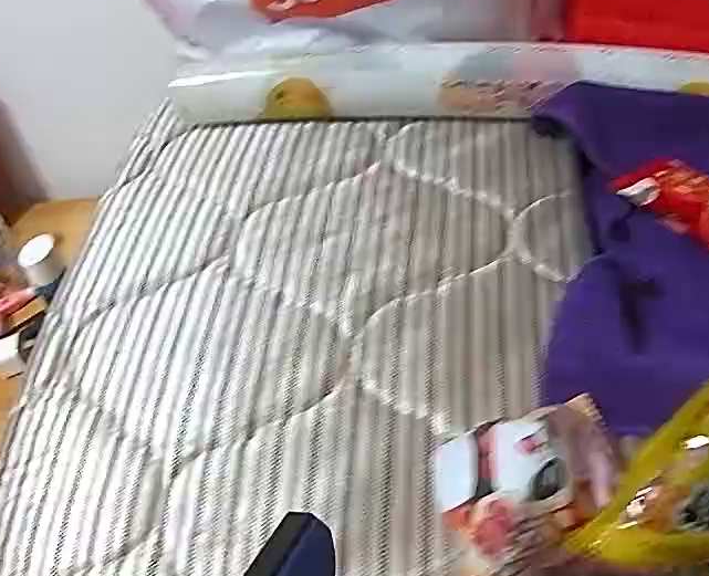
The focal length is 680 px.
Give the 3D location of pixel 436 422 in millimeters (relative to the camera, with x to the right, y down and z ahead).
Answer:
(34, 57, 282)

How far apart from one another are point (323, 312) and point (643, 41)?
286 millimetres

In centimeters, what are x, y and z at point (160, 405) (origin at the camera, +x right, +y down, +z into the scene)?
(-9.2, 5.1, 30.5)

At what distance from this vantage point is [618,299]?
263 mm

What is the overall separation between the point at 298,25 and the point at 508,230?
7.39 inches

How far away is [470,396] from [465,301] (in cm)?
5.4

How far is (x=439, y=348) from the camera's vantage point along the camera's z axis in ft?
1.006

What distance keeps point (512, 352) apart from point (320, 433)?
9.4 cm

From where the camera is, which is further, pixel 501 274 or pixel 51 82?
pixel 51 82

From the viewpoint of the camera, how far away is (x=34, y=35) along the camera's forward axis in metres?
0.585

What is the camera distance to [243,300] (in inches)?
13.45

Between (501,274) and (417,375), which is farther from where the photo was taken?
(501,274)

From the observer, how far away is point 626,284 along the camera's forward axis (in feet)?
0.919

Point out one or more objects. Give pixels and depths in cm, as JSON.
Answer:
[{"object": "pink-and-white packet", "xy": [512, 481], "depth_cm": 19.5}, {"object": "striped bedcover", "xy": [302, 328], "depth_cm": 32.5}, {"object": "yellow snack bag", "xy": [665, 493], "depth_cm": 18.2}]

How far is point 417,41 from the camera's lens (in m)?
0.403

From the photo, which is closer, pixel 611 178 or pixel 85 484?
pixel 85 484

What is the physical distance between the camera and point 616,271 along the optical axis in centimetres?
27.2

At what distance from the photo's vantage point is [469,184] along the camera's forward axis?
380 millimetres
